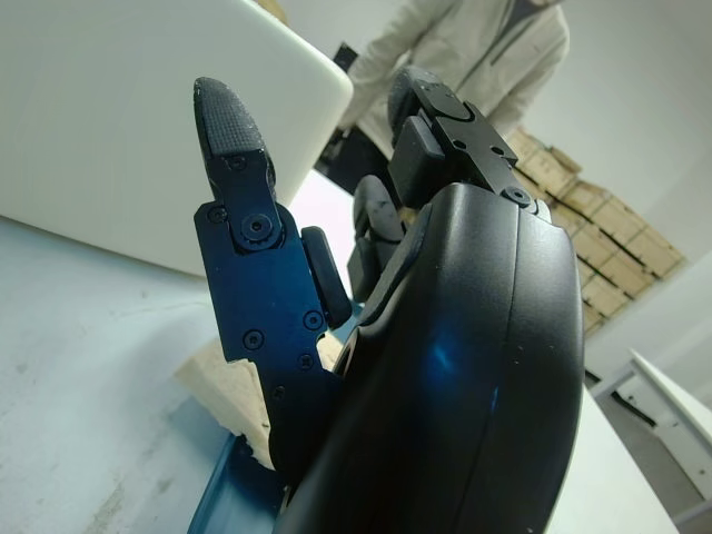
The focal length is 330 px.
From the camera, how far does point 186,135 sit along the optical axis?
0.640 feet

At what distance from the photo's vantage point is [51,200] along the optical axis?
19.5 centimetres

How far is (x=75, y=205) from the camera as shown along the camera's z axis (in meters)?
0.20

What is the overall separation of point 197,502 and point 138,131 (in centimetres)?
19.2

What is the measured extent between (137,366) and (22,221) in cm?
11.6

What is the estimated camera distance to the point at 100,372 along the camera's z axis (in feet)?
0.55

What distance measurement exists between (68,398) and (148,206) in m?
0.12

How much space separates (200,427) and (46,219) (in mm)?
157

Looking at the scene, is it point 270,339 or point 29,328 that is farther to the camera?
point 29,328

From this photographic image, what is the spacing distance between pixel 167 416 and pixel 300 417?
0.465ft

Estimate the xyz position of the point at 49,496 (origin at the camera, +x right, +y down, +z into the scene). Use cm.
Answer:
(-11.4, 9.1, 12.4)

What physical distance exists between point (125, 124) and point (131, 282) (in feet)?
0.32

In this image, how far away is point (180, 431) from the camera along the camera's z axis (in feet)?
0.56

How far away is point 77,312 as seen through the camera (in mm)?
185

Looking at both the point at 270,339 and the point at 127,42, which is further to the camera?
the point at 127,42

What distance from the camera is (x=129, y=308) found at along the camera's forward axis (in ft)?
0.67

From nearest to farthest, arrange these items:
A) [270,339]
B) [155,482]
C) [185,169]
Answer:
1. [270,339]
2. [155,482]
3. [185,169]

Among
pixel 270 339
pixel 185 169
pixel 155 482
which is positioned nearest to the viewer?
pixel 270 339

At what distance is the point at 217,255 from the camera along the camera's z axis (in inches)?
2.77

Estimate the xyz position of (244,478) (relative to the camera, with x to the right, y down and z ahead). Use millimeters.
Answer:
(-49, 106, 162)

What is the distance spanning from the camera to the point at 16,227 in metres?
0.20

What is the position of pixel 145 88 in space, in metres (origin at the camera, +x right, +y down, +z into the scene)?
(-0.105, -0.091, 0.176)

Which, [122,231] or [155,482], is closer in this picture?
[155,482]
